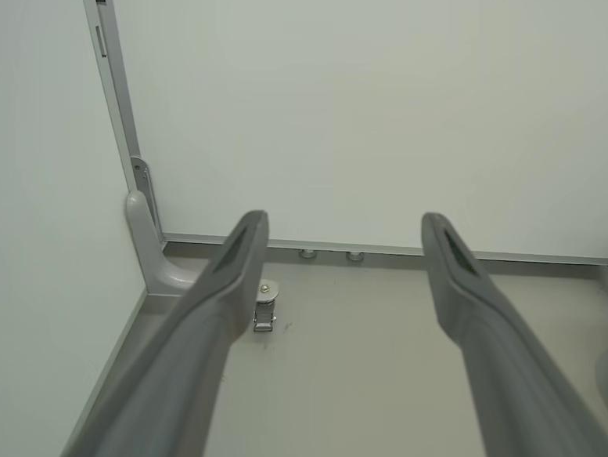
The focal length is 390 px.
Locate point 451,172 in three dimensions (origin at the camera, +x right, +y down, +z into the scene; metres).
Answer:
(0.258, -0.099, 0.642)

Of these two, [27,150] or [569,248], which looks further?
[569,248]

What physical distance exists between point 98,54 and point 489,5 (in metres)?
0.499

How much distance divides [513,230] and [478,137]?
0.753ft

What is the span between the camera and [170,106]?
58.8 cm

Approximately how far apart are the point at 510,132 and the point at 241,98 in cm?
43.6

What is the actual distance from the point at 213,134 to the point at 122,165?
151 mm

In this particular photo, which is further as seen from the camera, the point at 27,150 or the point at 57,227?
the point at 57,227

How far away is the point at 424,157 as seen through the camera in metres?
0.626

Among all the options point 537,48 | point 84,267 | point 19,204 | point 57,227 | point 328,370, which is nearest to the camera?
point 19,204

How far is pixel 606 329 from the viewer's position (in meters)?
0.705

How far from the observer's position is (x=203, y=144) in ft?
2.053

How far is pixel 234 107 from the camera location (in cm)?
58.4

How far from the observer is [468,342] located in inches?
3.00

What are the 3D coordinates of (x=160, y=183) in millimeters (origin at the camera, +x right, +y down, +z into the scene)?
(-246, -79, 675)

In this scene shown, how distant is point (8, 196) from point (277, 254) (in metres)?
0.549

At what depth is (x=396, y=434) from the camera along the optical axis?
1.818ft

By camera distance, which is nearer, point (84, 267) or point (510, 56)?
point (84, 267)

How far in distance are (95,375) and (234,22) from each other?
0.493 metres

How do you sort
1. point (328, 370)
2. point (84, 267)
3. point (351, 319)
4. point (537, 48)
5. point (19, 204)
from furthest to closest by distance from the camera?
1. point (351, 319)
2. point (328, 370)
3. point (537, 48)
4. point (84, 267)
5. point (19, 204)

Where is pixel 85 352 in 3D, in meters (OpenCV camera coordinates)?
(-0.257, 0.146, 0.474)

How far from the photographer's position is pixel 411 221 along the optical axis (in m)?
0.712

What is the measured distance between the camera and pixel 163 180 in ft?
2.201
